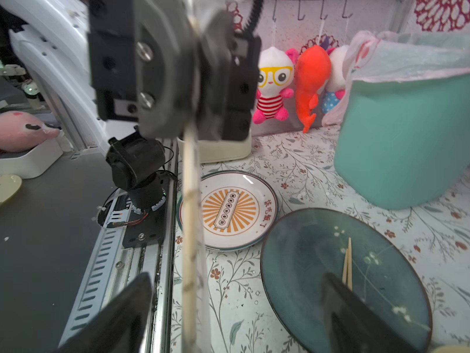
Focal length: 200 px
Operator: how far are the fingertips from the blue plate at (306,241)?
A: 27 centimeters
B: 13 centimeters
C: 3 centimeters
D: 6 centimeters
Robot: A
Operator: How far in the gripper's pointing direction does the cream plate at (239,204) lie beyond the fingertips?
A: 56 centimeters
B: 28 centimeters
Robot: B
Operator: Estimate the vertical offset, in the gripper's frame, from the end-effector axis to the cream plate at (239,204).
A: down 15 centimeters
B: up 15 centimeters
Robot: A
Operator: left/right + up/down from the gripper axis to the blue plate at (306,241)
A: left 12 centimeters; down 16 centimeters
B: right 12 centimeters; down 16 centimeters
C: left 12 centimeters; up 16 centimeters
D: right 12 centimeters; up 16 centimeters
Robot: B
